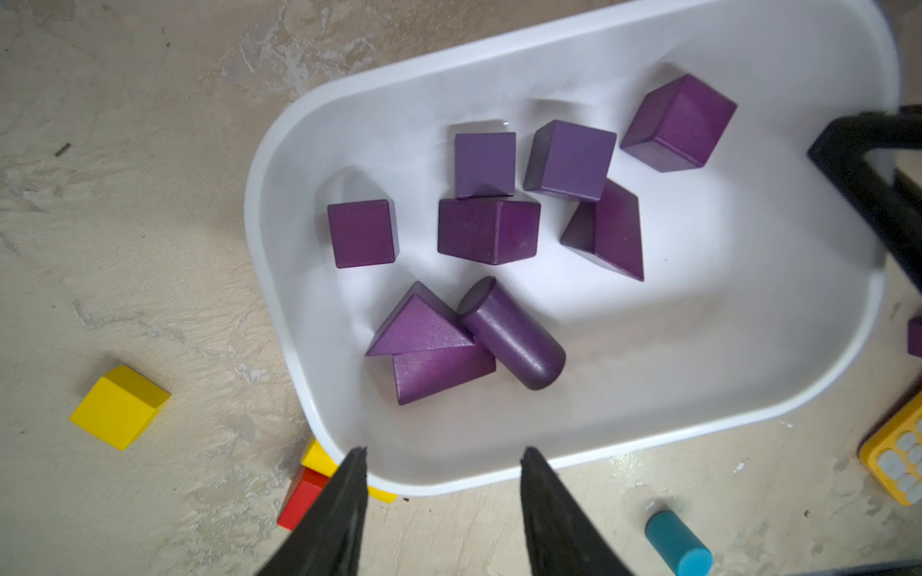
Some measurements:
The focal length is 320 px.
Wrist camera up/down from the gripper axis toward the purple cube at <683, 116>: Up
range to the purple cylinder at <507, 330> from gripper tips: 80 millimetres
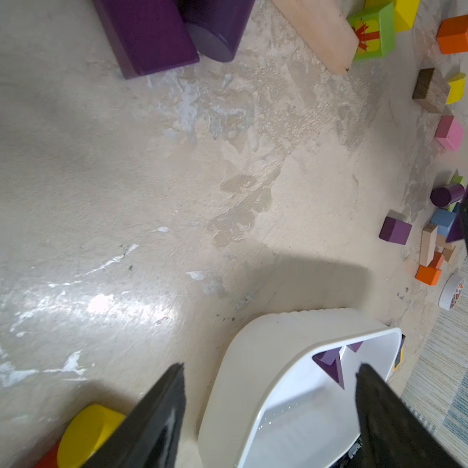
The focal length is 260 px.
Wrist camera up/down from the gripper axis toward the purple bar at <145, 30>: Up
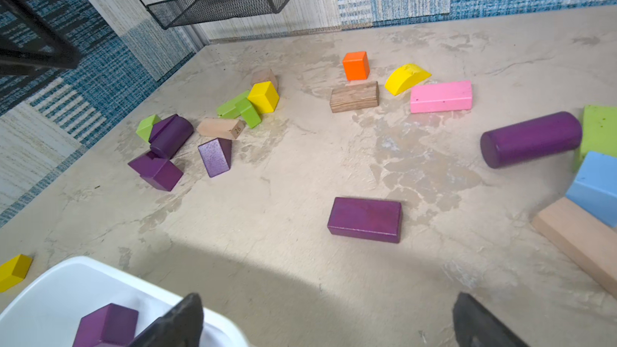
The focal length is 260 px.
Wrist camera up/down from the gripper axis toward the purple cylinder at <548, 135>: Up
